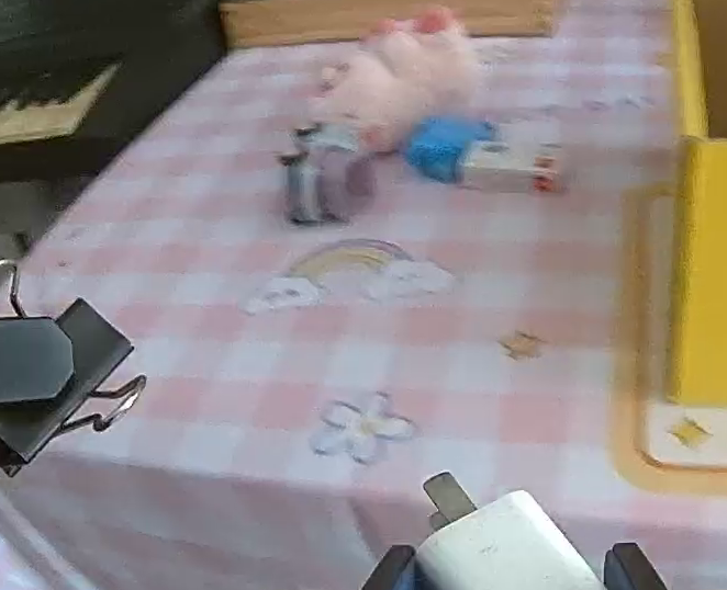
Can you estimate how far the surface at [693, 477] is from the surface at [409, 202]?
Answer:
~23.7 cm
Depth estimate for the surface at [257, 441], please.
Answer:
It's about 33.5 cm away.
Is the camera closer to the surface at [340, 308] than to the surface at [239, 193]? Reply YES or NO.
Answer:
YES
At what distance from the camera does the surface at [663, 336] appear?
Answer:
Roughly 33.6 cm from the viewpoint.
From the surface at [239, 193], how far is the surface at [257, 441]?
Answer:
Straight line: 21.1 cm.
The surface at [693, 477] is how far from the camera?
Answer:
27.6 cm.
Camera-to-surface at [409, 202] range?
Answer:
The surface at [409, 202] sits about 45.9 cm away.
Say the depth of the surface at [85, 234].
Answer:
Its depth is about 50.8 cm.
